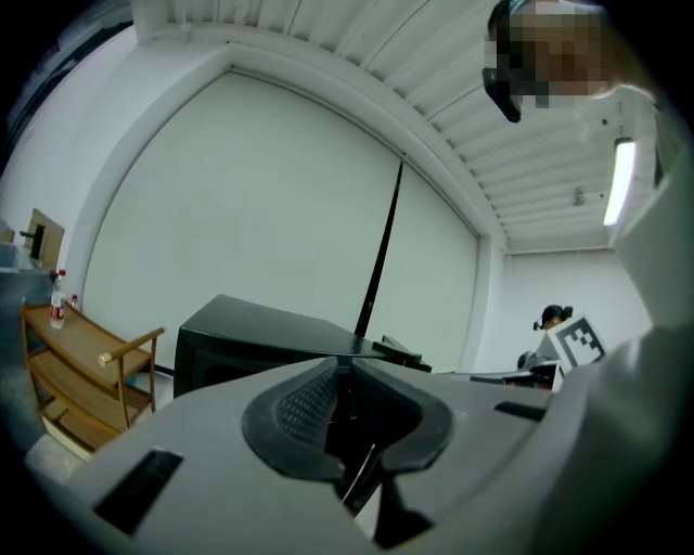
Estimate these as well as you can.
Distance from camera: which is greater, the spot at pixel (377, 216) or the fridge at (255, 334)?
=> spot at pixel (377, 216)
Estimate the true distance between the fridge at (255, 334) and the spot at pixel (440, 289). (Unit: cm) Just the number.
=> 172
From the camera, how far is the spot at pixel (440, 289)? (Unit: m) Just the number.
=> 1.53
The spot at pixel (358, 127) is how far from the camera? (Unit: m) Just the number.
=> 1.11
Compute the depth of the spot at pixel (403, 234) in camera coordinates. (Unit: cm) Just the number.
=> 129
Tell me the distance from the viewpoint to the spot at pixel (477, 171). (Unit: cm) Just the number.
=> 143
